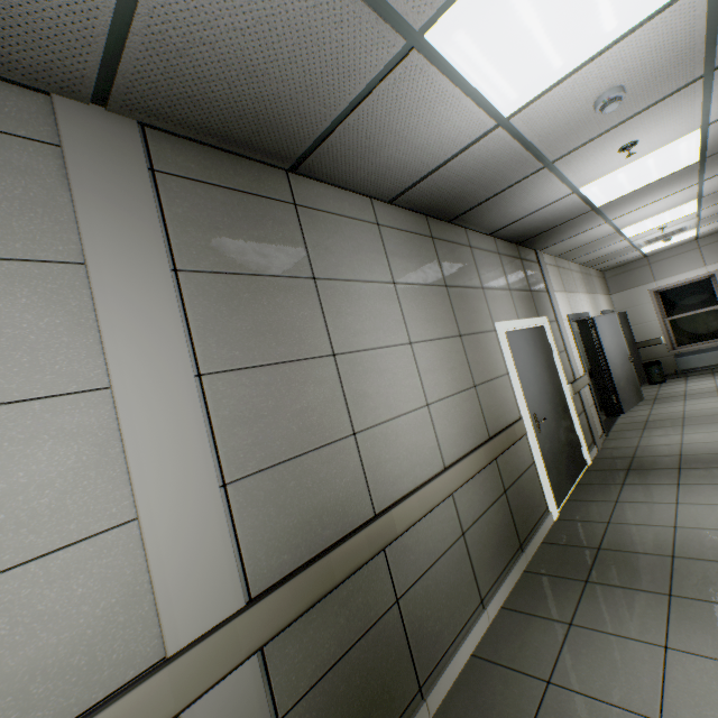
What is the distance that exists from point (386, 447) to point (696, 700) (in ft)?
6.26

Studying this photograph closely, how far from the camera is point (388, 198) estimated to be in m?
2.89

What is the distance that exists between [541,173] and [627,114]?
67 centimetres

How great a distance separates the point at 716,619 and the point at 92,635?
127 inches

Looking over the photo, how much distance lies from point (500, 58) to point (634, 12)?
0.65 m

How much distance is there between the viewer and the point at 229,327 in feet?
5.68

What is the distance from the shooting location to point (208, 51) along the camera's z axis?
1397mm

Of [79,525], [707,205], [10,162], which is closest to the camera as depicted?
[79,525]

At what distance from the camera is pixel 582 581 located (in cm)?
277

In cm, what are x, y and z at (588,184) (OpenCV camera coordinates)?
(237, -180, 371)

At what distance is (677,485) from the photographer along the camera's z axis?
12.7 ft

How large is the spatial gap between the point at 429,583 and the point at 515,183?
3.32 m

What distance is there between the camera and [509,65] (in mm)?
1861

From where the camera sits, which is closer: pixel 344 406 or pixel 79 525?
pixel 79 525

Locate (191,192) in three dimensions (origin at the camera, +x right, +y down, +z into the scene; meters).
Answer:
(-0.82, -0.82, 1.76)

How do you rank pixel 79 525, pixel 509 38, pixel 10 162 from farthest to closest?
1. pixel 509 38
2. pixel 10 162
3. pixel 79 525

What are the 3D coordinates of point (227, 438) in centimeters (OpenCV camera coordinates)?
(-59, 35, 160)

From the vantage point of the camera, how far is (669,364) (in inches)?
376

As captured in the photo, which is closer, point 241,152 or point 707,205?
point 241,152

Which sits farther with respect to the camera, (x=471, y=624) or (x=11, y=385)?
(x=471, y=624)

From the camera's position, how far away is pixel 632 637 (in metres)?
2.17

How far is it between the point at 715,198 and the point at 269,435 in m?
7.49

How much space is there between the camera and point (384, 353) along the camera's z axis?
8.22 ft
